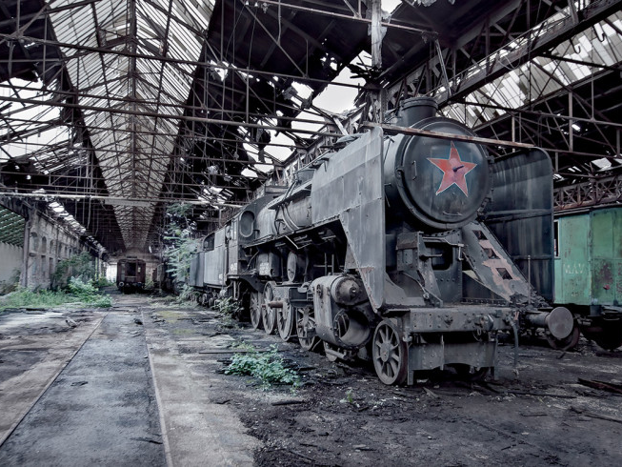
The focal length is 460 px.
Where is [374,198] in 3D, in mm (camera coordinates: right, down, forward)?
(690, -375, 4934)

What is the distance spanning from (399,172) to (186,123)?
14.6m

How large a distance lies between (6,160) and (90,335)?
1314cm

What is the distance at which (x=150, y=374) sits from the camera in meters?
6.08

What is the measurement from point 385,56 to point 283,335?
25.1ft

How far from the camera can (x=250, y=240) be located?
1153cm

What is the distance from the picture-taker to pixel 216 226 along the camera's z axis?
1302 inches

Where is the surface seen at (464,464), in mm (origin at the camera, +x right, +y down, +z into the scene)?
(1064, 1602, 3164)

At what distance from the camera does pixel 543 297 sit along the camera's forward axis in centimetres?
573

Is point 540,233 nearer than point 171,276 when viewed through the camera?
Yes

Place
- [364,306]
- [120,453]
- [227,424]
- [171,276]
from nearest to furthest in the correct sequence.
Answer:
[120,453] → [227,424] → [364,306] → [171,276]

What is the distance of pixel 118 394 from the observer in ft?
16.6

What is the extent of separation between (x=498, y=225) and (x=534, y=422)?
3054mm

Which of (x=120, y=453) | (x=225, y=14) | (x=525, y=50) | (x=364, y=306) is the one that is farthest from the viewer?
(x=225, y=14)

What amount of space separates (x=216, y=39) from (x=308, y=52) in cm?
295

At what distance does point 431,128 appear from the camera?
5.60 m

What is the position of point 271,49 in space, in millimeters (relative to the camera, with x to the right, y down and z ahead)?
(-1086, -5131, 12733)

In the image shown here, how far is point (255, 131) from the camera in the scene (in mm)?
17918

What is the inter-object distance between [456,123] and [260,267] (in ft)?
19.4

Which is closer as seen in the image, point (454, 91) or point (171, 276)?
point (454, 91)

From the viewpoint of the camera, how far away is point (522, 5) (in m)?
8.85

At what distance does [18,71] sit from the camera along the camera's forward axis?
13.1 meters

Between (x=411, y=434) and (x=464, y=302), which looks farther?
(x=464, y=302)
